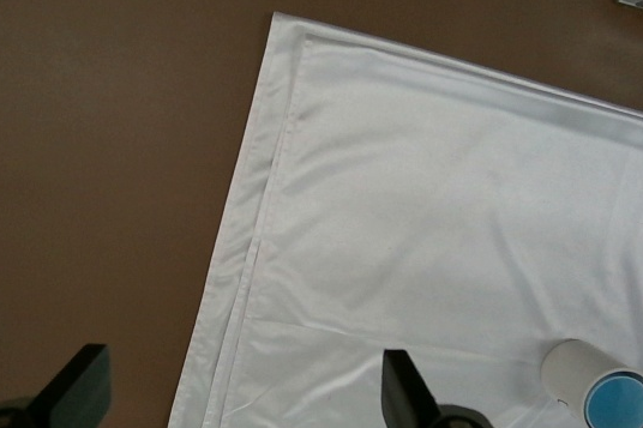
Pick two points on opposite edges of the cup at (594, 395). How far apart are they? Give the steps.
True size ≈ 8.3 cm
Edges: (576, 417), (622, 363)
Apparent size = √((622 - 576)² + (417 - 363)²) = 71 px
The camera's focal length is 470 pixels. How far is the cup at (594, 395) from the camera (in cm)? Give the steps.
Distance = focal length · true size / apparent size = 470 · 8.3 / 71 = 54.9 cm
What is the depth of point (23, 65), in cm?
54.4
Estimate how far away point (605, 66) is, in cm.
57.3
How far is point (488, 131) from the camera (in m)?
0.575
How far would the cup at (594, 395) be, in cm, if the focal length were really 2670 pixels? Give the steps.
Distance = focal length · true size / apparent size = 2670 · 8.3 / 71 = 312.1 cm
